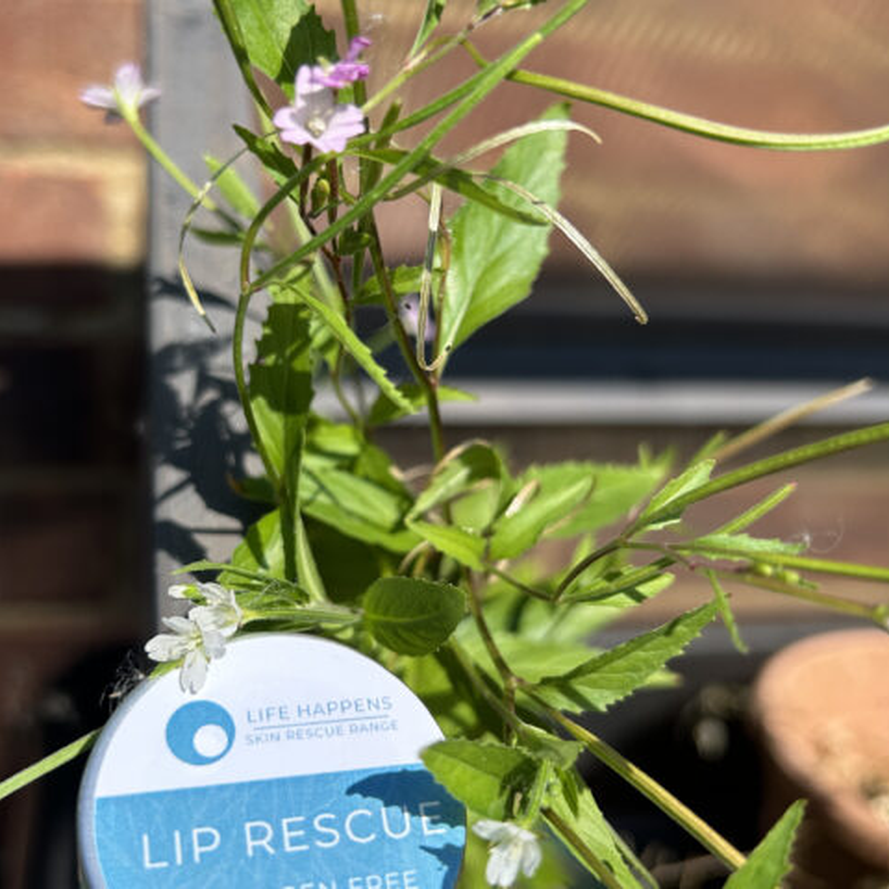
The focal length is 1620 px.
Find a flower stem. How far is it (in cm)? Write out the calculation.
Location: (652, 791)
Edges: (538, 699), (743, 863)
Size in pixels = sqrt((743 - 538)^2 + (863 - 699)^2) = 263 px
Actual size ≈ 2.8 cm
Depth = focal length * actual size / size in pixels = 1620 * 2.8 / 263 = 17.2 cm
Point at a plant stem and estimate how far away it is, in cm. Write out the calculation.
Location: (404, 343)
Edges: (365, 221), (443, 458)
Size in pixels = sqrt((443 - 365)^2 + (458 - 221)^2) = 250 px
Actual size ≈ 2.7 cm
Depth = focal length * actual size / size in pixels = 1620 * 2.7 / 250 = 17.5 cm
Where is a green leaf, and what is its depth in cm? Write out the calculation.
Location: (500, 239)
Edges: (441, 352), (562, 106)
Size in pixels = sqrt((562 - 441)^2 + (352 - 106)^2) = 274 px
Actual size ≈ 3.3 cm
Depth = focal length * actual size / size in pixels = 1620 * 3.3 / 274 = 19.5 cm
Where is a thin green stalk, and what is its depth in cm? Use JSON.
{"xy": [732, 130], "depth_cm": 15.3}
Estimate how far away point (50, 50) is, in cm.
29.0
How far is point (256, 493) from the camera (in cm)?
19.0
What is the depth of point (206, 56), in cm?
22.4
